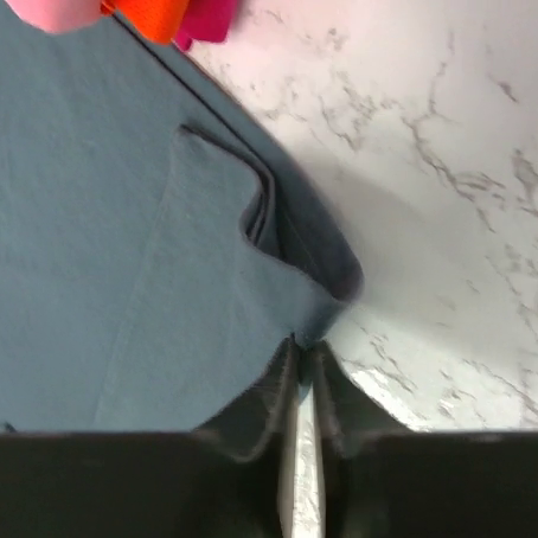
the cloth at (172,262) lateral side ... left
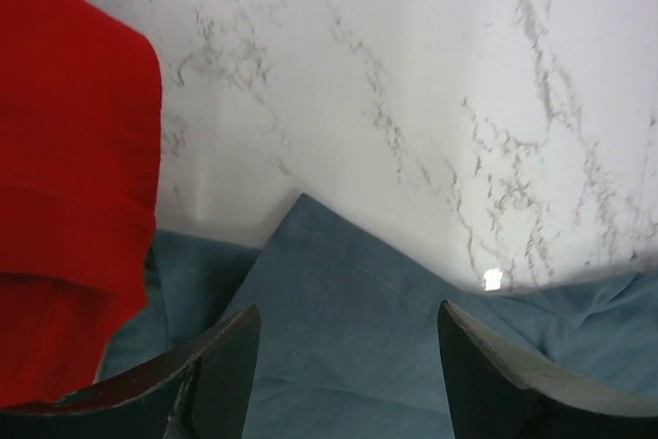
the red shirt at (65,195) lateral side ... left
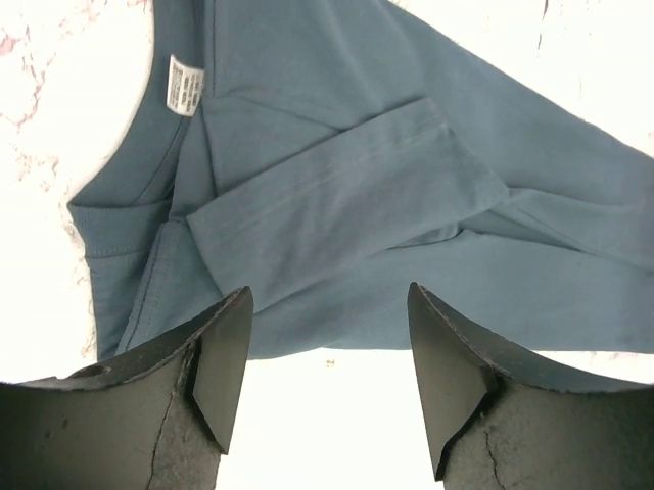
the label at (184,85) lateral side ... left
